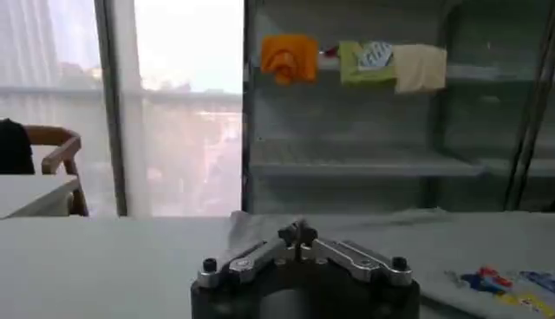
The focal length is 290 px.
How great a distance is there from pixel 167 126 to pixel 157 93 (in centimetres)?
17.7

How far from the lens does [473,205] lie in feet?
3.833

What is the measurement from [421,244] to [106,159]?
165.0 cm

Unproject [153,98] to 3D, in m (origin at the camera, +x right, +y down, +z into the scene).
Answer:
(-0.659, -0.341, 1.498)

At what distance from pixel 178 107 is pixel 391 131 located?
1.105 meters

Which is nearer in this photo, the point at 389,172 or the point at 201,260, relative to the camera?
the point at 201,260

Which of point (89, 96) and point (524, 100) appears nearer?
point (524, 100)

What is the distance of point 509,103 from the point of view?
3.323 ft

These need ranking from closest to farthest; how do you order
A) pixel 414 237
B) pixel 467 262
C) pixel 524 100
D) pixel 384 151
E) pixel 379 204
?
1. pixel 467 262
2. pixel 414 237
3. pixel 524 100
4. pixel 384 151
5. pixel 379 204

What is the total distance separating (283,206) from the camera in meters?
1.426

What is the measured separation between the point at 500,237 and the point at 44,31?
1948 mm

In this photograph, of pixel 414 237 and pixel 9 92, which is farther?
pixel 9 92

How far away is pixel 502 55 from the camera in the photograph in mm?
1041

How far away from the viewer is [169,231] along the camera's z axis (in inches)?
15.93

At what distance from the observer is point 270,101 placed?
132.6 centimetres

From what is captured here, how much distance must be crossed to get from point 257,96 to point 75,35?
98.6cm

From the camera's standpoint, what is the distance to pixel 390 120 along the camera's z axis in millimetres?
1404

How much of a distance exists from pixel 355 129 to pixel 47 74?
159.5 centimetres

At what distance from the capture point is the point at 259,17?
126.1cm

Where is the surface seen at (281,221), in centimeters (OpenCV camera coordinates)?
(0.5, 9.1, 45.0)

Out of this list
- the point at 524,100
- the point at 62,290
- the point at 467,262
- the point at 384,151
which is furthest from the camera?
the point at 384,151

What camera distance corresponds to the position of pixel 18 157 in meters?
1.278

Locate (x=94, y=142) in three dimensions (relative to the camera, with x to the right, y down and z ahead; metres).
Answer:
(-1.007, -0.113, 1.552)
